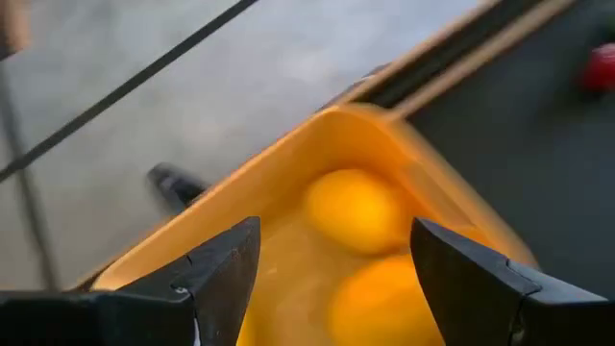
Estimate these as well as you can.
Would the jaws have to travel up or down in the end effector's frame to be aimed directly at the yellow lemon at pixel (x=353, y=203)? down
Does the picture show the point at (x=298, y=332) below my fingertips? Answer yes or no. yes
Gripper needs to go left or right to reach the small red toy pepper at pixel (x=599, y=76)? right
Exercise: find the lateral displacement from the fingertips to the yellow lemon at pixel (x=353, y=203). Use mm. 16 mm right
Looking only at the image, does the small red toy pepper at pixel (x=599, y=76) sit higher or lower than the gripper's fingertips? higher
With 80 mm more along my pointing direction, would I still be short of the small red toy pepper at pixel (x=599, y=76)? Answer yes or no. yes
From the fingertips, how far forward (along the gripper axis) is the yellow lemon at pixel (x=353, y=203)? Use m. approx. 0.082 m
